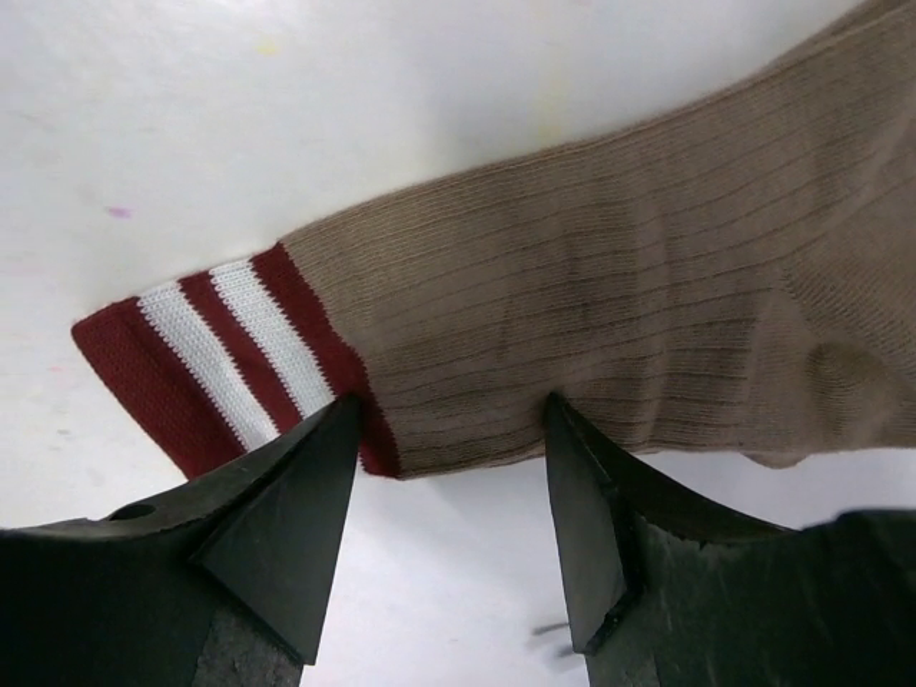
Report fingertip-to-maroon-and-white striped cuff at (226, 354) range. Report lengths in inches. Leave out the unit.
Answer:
2.3
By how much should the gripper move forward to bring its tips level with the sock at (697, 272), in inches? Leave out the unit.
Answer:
0.3
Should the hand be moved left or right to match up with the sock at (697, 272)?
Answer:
right
